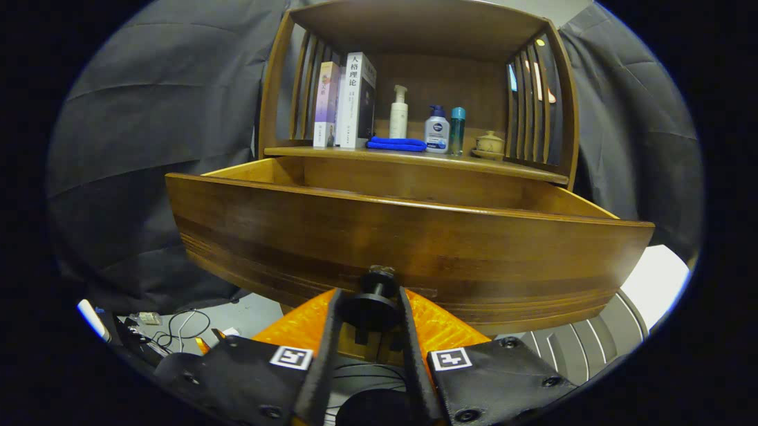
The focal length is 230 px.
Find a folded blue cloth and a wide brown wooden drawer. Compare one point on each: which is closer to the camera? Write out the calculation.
Folded blue cloth: pixel (397, 144), depth ≈ 50.0 cm
Wide brown wooden drawer: pixel (406, 235), depth ≈ 14.4 cm
Depths: 14.4 < 50.0
Answer: wide brown wooden drawer
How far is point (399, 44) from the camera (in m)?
0.497
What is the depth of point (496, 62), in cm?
50.1
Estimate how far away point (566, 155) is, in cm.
26.7
